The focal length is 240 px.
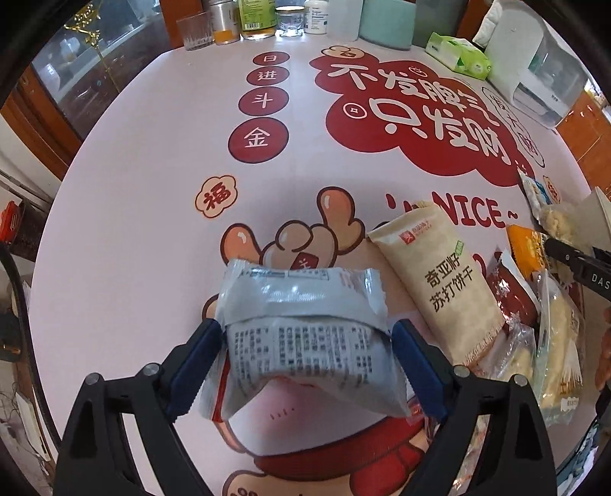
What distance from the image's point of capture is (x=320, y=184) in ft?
0.541

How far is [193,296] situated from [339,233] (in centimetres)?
10.4

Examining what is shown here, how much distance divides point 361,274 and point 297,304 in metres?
0.038

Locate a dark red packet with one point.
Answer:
(511, 293)

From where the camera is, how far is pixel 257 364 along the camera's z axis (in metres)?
0.078

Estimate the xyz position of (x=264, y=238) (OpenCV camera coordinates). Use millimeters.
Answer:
(-26, -13, 150)

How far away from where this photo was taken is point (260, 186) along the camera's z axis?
0.164m

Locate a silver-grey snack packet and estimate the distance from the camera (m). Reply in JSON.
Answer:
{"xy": [305, 335], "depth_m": 0.083}

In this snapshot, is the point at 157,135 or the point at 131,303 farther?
the point at 157,135

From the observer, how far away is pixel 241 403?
0.281ft

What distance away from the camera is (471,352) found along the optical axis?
11.5cm

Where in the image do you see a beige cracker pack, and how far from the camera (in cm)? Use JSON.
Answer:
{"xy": [443, 278], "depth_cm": 13.0}

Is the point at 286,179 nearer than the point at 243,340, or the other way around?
the point at 243,340

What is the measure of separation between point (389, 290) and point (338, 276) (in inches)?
2.14

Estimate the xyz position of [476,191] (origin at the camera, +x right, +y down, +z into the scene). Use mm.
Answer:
(162, -63, 171)

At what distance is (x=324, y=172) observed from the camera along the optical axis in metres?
0.169

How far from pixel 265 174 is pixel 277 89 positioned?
0.132 m

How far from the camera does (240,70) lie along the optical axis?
23.0 cm

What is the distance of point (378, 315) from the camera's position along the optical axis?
9.8cm

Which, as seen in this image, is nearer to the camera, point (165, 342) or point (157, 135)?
point (165, 342)
